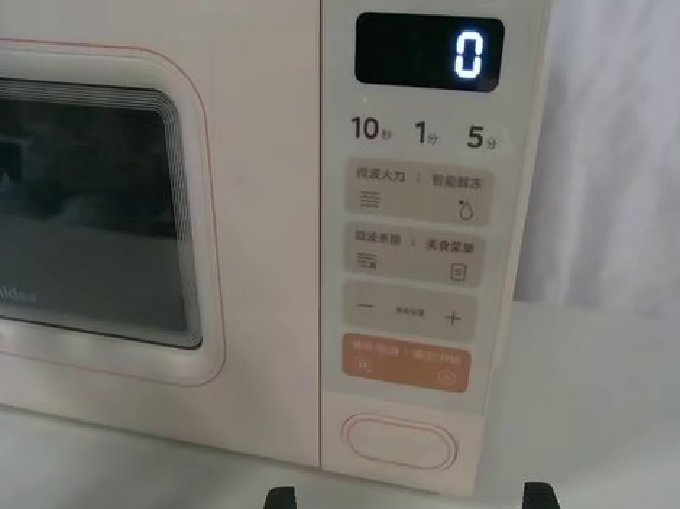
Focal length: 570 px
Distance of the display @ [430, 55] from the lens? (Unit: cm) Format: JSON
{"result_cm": 20.2}
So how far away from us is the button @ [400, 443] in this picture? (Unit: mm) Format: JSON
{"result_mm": 281}
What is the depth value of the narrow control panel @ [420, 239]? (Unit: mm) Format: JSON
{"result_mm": 233}
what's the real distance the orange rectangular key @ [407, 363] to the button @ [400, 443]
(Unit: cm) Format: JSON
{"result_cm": 4.6}
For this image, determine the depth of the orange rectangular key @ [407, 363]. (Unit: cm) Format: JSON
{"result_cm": 26.0}
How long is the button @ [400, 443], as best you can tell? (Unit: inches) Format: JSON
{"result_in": 2.2}
